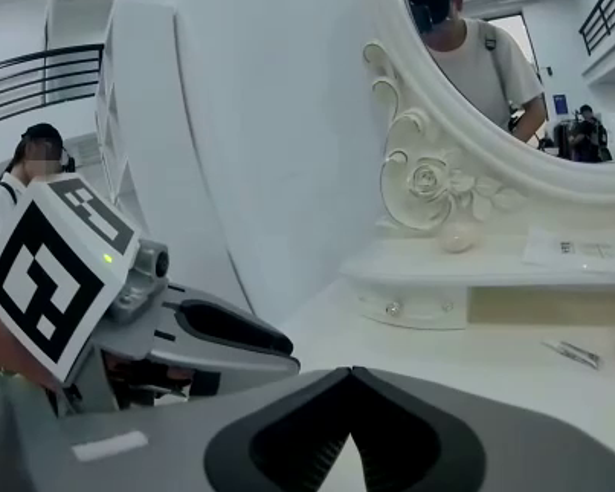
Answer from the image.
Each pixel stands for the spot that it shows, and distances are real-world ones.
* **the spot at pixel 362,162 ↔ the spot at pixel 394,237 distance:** 0.159 metres
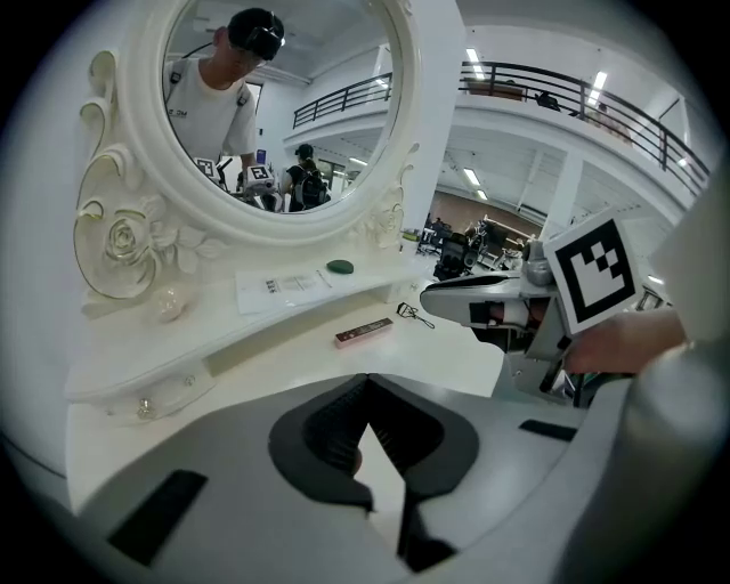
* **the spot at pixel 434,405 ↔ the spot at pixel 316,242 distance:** 0.315 metres
